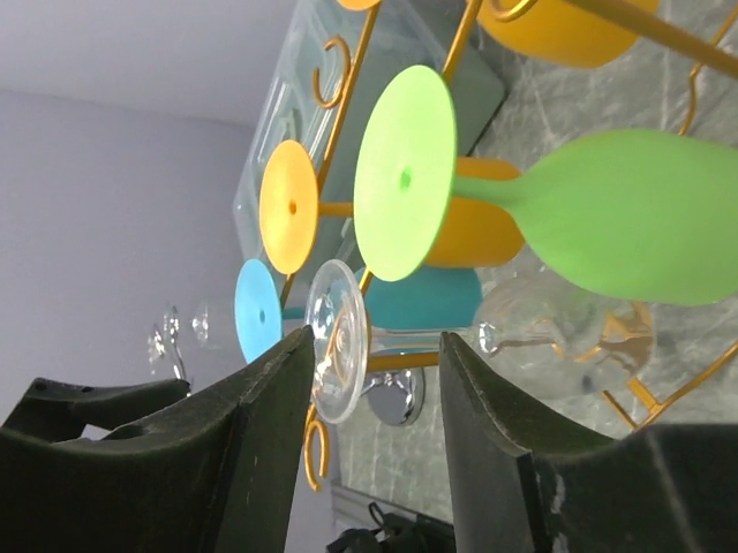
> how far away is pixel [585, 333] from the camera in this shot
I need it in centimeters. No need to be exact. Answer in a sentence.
The z-distance from the camera to pixel [585, 333] is 24 cm.
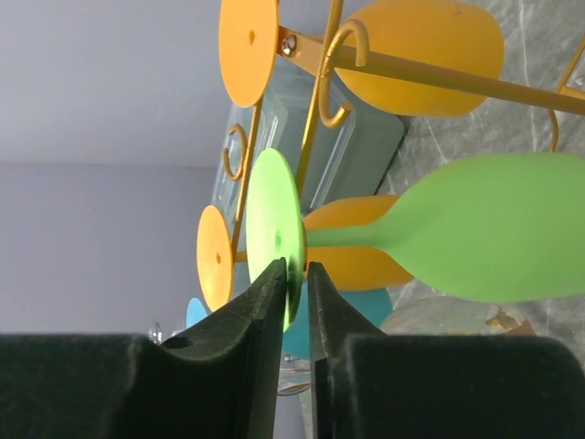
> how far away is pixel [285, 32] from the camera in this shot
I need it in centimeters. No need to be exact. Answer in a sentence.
The z-distance from the camera to pixel [285, 32] is 18 cm.
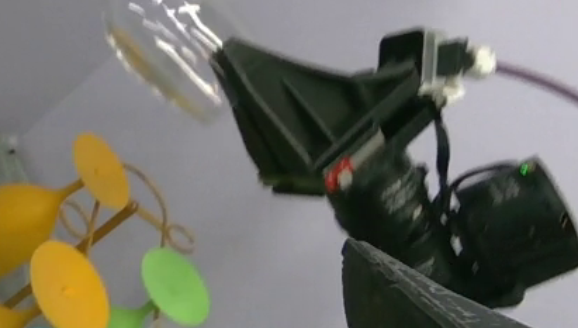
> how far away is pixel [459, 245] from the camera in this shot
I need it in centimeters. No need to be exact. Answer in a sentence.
The z-distance from the camera to pixel [459, 245] is 39 cm.
